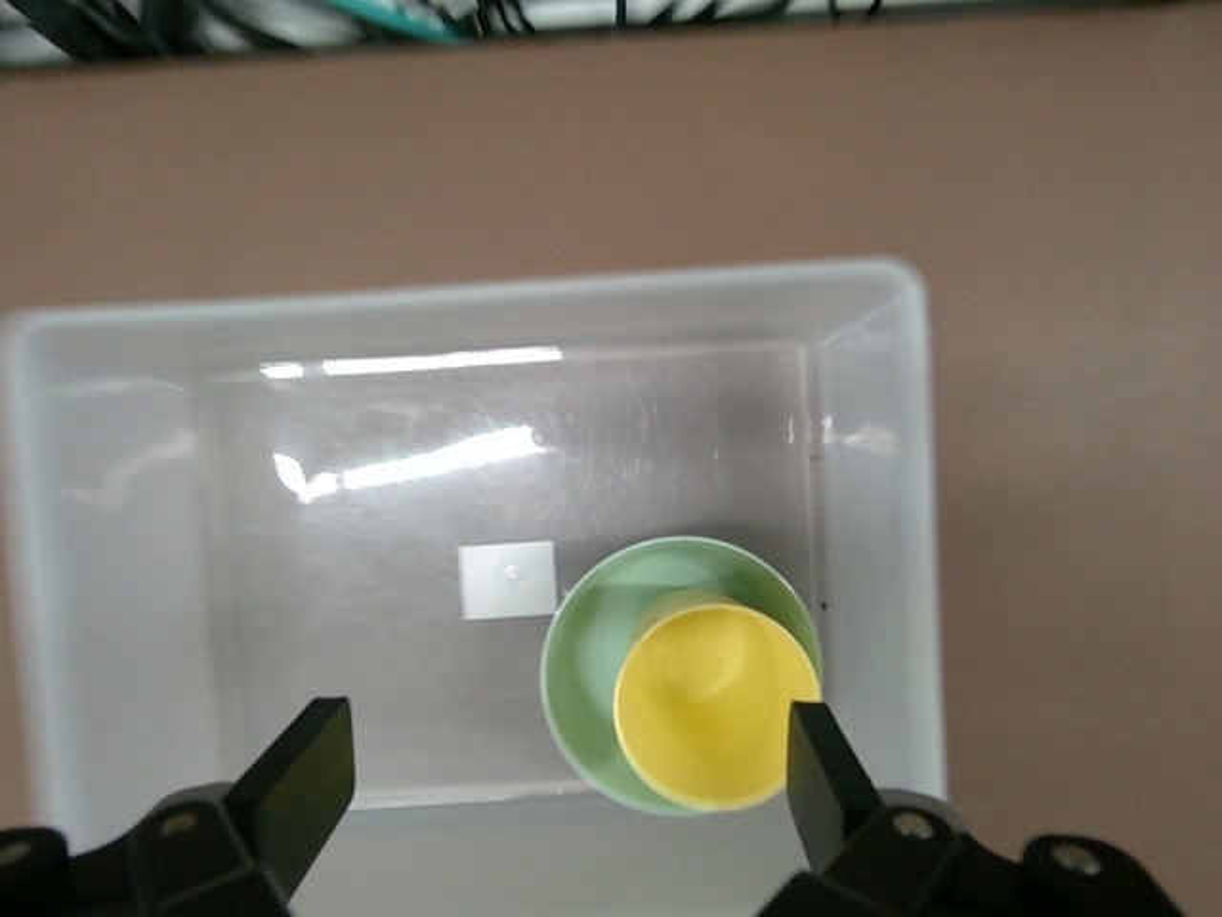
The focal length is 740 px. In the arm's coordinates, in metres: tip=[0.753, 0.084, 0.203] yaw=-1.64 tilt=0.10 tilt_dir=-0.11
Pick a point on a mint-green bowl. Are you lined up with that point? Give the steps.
Mint-green bowl: at (592, 631)
Going straight down, the gripper lands at: (593, 609)
Offset right in the picture ≈ 0.000 m
Offset up in the picture ≈ -0.010 m
Picture right, in the arm's axes = (cos(yaw), sin(yaw)) = (cos(-1.64), sin(-1.64)) = (-0.069, -0.998)
Picture up, in the arm's axes = (-sin(yaw), cos(yaw)) = (0.998, -0.069)
Move = offset right * picture right + offset up * picture up = 0.000 * (-0.069, -0.998) + (-0.010) * (0.998, -0.069) = (-0.010, 0.001) m
New position = tip + move = (0.753, 0.084) + (-0.010, 0.001) = (0.743, 0.085) m
Length of the move = sqrt((-0.010)^2 + 0.001^2) = 0.010 m
Lined up (within 0.02 m)? 0.010 < 0.02, so yes
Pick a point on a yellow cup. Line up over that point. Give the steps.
Yellow cup: at (711, 679)
Going straight down, the gripper lands at: (593, 609)
Offset right in the picture ≈ 0.051 m
Offset up in the picture ≈ -0.030 m
Picture right, in the arm's axes = (cos(yaw), sin(yaw)) = (cos(-1.64), sin(-1.64)) = (-0.069, -0.998)
Picture up, in the arm's axes = (-sin(yaw), cos(yaw)) = (0.998, -0.069)
Move = offset right * picture right + offset up * picture up = 0.051 * (-0.069, -0.998) + (-0.030) * (0.998, -0.069) = (-0.033, -0.049) m
New position = tip + move = (0.753, 0.084) + (-0.033, -0.049) = (0.720, 0.035) m
Length of the move = sqrt((-0.033)^2 + (-0.049)^2) = 0.059 m
Already lined up (within 0.02 m)? 0.059 >= 0.02, so no
